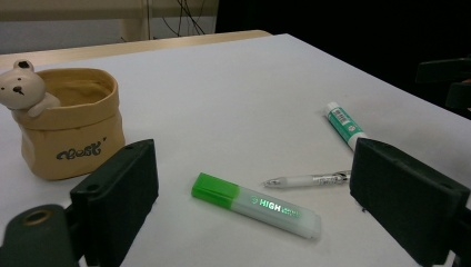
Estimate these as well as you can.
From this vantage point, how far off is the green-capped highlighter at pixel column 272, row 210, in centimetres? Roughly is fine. About 22 centimetres
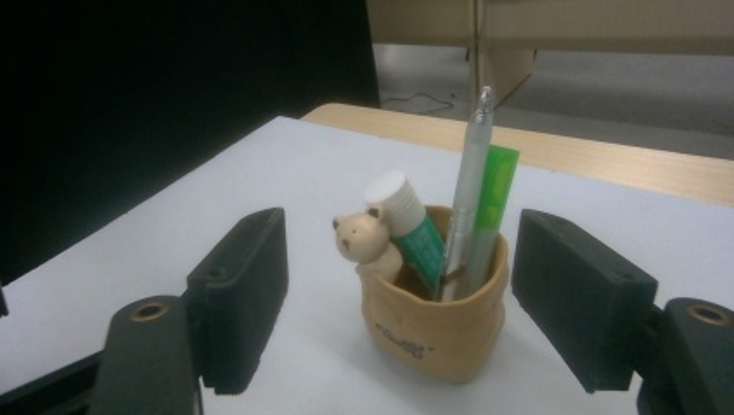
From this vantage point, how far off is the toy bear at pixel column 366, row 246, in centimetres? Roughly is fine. About 18 centimetres
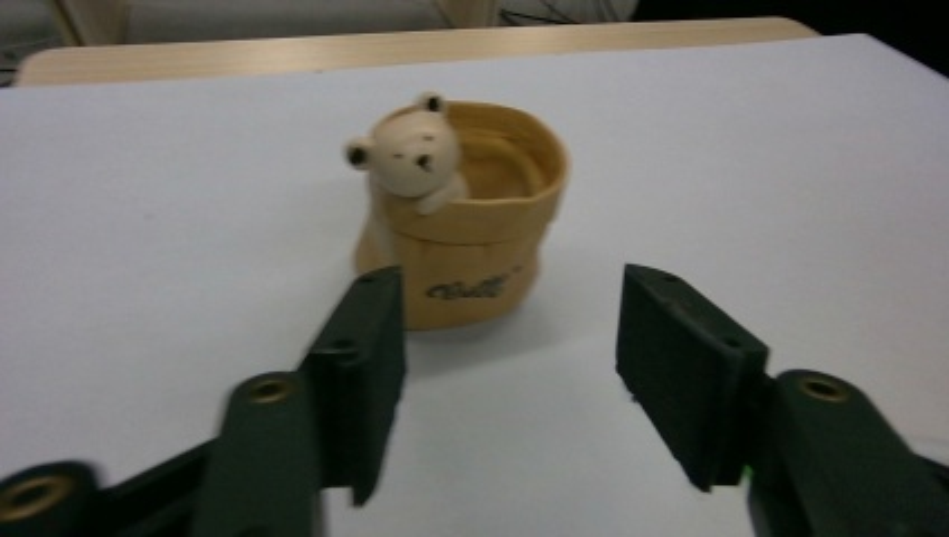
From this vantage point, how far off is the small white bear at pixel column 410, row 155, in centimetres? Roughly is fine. About 14 centimetres
